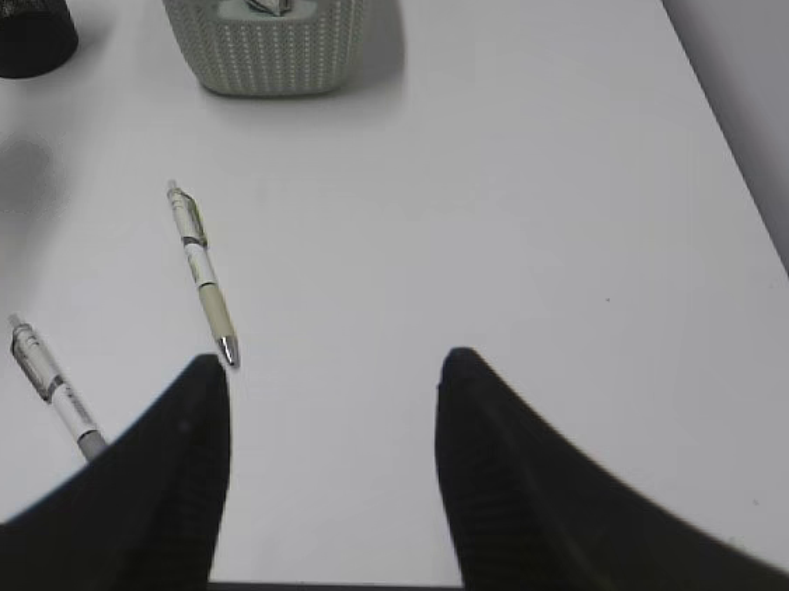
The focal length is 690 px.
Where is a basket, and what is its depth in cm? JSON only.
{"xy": [268, 21], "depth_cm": 44.6}
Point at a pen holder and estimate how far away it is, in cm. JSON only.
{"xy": [0, 10], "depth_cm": 49.2}
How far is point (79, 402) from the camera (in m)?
0.363
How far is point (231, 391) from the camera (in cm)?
37.2
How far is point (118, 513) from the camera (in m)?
0.073
